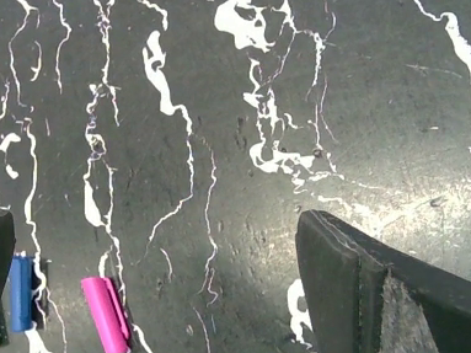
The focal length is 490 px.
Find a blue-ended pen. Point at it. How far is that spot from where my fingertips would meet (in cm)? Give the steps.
Where the fingertips would meet: pixel (154, 219), depth ~ 14.9 cm
Blue-ended pen: pixel (22, 263), depth ~ 27.1 cm
Forward = object depth - fingertip depth = 27.1 - 14.9 = 12.2 cm
Right of the fingertips ~ -8.0 cm
Down from the fingertips ~ 3.9 cm
Distance = sqrt(forward**2 + right**2 + down**2) = sqrt(12.2**2 + (-8.0)**2 + 3.9**2) = 15.1 cm
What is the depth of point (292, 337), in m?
0.21
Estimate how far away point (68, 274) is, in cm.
26.7
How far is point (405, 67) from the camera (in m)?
0.22
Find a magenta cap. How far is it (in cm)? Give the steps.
Location: (98, 289)
Edge pixels: (93, 320), (122, 310)
Size in the image = sqrt((122 - 93)**2 + (320 - 310)**2) = 31 px
Actual size ~ 1.5 cm
Depth = focal length * actual size / size in the image = 490 * 1.5 / 31 = 23.7 cm
